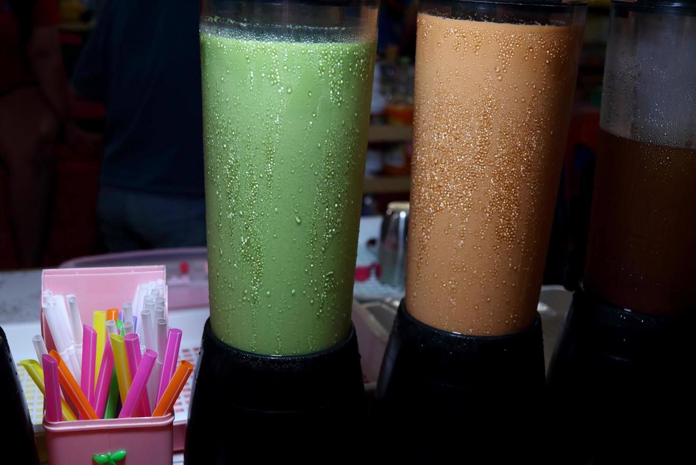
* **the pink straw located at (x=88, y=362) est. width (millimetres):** 10
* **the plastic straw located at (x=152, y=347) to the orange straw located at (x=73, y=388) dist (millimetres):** 61
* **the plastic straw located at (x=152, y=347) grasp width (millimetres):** 9
